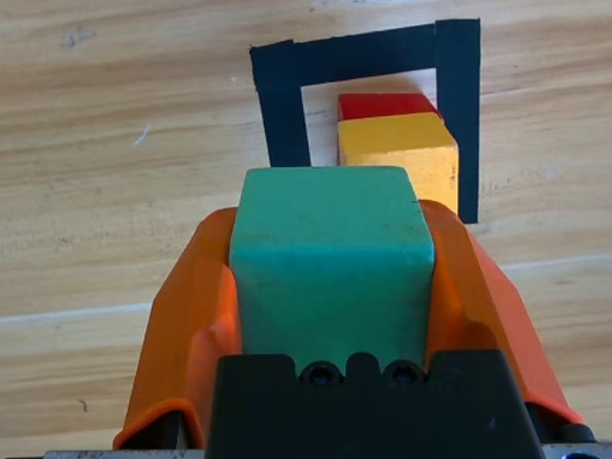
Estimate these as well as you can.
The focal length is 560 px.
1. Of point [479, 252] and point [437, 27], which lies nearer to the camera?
Point [479, 252], by the look of it.
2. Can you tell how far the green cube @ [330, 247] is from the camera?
Around 109 mm.
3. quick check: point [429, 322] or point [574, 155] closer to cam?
The nearer one is point [429, 322].
